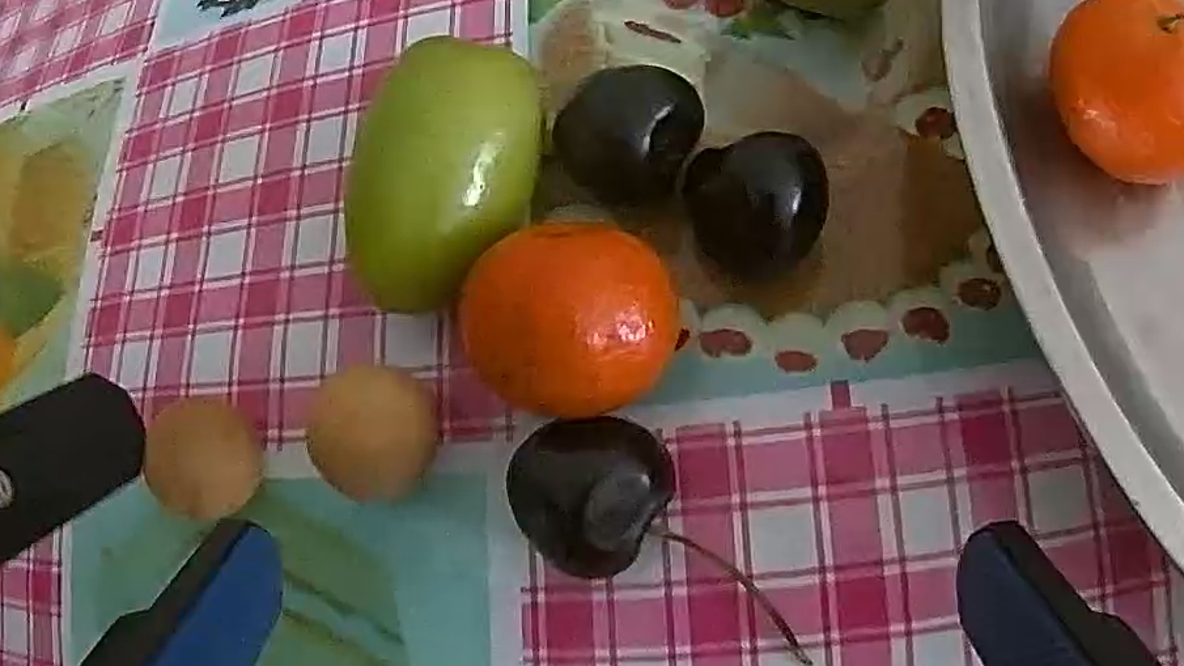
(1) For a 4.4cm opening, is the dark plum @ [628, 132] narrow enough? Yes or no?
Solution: Yes.
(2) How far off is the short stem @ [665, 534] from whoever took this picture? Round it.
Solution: 14cm.
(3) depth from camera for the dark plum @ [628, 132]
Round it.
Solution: 15cm.
